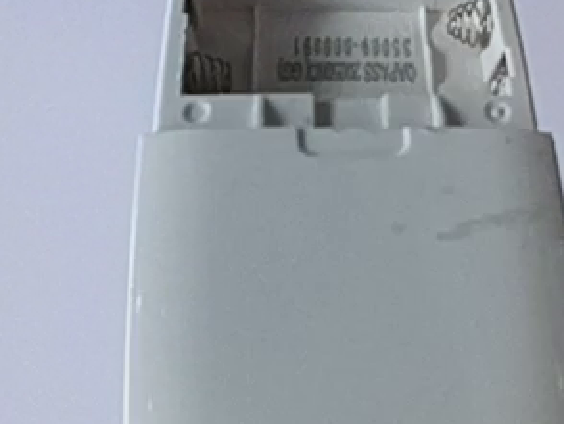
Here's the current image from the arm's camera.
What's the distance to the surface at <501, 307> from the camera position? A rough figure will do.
I'd estimate 3 in.
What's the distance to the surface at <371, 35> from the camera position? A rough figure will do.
I'd estimate 4 in.
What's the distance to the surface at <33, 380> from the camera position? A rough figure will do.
I'd estimate 28 in.
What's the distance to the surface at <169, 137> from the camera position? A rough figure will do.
I'd estimate 3 in.
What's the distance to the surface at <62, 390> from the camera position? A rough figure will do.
I'd estimate 28 in.
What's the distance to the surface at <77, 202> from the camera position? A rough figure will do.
I'd estimate 27 in.
